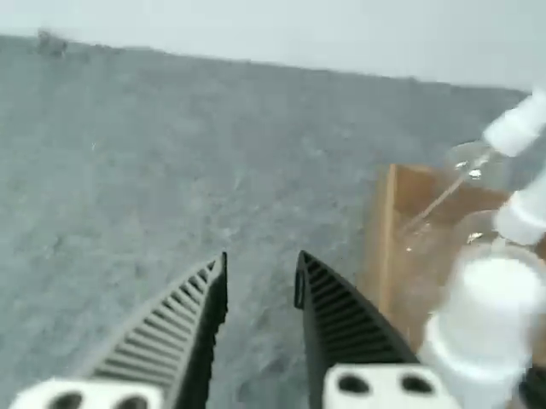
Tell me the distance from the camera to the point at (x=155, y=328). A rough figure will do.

9 centimeters

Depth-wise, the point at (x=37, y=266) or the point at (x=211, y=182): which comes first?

The point at (x=37, y=266)

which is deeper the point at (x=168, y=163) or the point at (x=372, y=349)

The point at (x=168, y=163)

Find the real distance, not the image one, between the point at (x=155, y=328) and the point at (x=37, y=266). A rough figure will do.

20 centimeters

